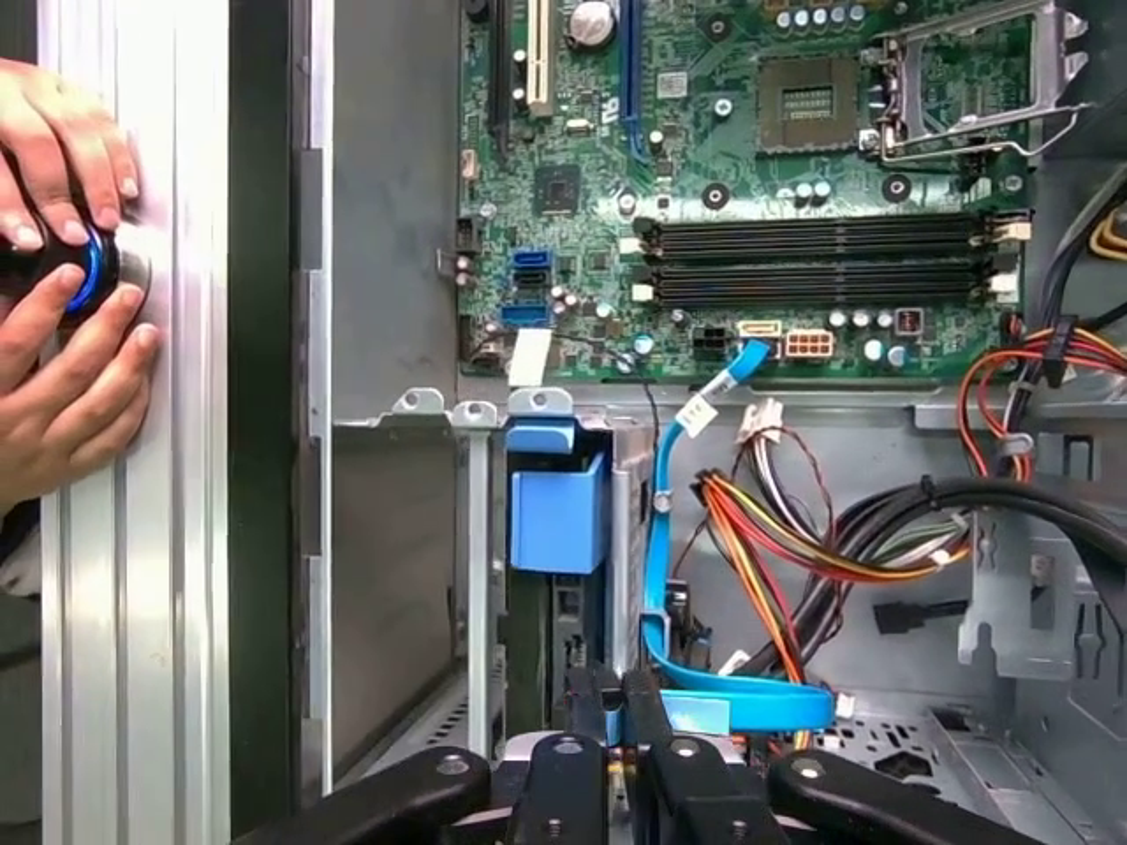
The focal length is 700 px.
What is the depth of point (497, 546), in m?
0.194
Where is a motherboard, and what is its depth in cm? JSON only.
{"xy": [698, 176], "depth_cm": 30.8}
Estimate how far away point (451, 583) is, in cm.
34.1
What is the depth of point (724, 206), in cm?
30.6
